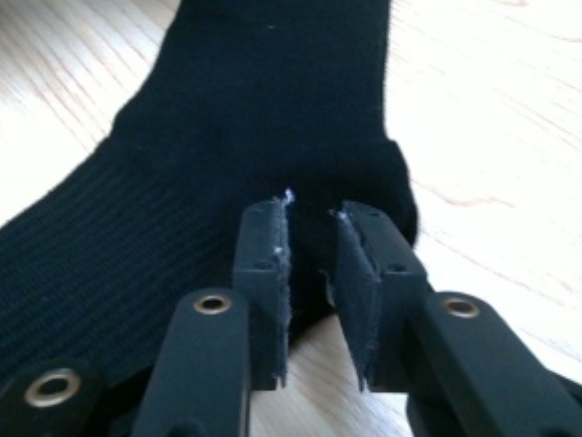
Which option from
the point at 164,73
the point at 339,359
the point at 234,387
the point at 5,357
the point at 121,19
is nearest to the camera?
the point at 234,387

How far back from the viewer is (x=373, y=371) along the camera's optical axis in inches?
3.06

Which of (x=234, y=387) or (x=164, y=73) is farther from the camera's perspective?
(x=164, y=73)

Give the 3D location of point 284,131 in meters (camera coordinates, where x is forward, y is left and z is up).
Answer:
(0.135, 0.002, 0.027)

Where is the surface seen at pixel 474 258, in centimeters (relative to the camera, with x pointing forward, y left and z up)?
(12.7, -5.2, -1.2)

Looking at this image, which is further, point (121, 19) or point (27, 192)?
point (121, 19)

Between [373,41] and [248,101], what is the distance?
0.058 metres

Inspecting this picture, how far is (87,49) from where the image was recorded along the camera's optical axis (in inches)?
6.68

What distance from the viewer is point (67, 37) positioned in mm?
173

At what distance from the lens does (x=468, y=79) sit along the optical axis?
0.541ft

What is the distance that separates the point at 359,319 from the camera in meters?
0.082

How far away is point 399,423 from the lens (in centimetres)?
10.3

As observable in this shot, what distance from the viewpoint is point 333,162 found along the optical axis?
12.1 cm

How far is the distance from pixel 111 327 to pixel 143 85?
94 mm

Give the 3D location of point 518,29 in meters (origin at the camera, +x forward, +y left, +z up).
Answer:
(0.181, -0.092, 0.077)

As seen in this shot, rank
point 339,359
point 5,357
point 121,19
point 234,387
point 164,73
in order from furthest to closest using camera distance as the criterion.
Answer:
1. point 121,19
2. point 164,73
3. point 339,359
4. point 5,357
5. point 234,387

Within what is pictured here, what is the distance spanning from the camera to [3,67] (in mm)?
164

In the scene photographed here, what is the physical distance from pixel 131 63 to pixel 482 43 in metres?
0.137

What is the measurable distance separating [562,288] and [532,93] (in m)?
0.077

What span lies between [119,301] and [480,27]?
0.565 feet

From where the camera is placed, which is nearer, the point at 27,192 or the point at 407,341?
the point at 407,341

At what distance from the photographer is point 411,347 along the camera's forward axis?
0.243ft

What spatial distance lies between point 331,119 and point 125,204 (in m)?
0.068
